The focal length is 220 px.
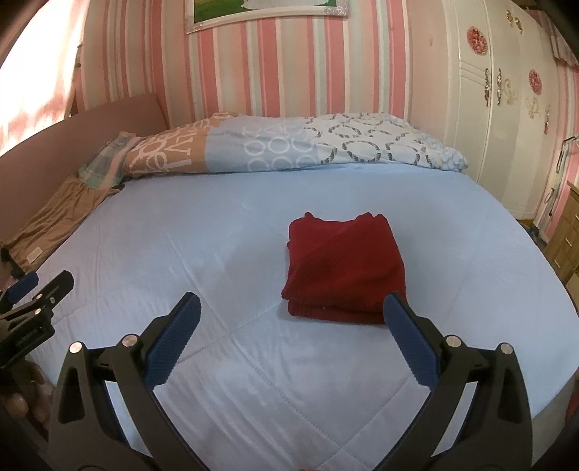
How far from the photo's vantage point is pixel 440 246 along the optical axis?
47.6cm

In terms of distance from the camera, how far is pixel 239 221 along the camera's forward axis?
0.609 meters

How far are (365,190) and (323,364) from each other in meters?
0.597

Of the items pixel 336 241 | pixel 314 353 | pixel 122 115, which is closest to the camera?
pixel 314 353

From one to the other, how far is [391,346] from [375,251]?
17.2 cm

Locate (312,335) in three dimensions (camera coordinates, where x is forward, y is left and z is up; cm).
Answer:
(32.8, -3.7, -16.5)

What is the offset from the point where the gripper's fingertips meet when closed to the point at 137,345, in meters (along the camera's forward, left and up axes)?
(-0.068, 0.058, -0.006)

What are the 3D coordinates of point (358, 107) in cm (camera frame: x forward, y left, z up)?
(155.0, -55.9, 101.3)

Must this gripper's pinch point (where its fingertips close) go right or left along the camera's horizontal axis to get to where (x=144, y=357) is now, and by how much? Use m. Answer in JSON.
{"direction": "left", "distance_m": 0.054}

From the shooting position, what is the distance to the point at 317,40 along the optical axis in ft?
4.078

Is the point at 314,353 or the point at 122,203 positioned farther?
the point at 122,203

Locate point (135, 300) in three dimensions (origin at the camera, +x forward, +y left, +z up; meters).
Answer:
(0.375, 0.326, -0.144)

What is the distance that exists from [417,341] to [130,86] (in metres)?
2.231

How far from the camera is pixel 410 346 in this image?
3.02 inches

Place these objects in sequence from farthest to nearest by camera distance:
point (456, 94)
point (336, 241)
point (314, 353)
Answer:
1. point (456, 94)
2. point (336, 241)
3. point (314, 353)

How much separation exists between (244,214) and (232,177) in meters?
0.317

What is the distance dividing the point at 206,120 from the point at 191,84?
506 millimetres

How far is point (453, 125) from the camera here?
0.989 m

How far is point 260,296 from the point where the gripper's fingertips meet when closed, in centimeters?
28.6

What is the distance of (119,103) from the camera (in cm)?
112.2

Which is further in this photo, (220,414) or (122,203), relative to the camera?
(122,203)

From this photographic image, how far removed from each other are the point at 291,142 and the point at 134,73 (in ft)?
5.713

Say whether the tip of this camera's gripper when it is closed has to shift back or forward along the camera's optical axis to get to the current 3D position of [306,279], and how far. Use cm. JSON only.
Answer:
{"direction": "forward", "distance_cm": 22.3}

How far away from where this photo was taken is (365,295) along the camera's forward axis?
32.2 centimetres

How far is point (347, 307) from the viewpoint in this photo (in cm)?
32.8

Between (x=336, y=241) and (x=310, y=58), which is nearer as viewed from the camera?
(x=336, y=241)

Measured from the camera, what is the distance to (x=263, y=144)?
0.887 m
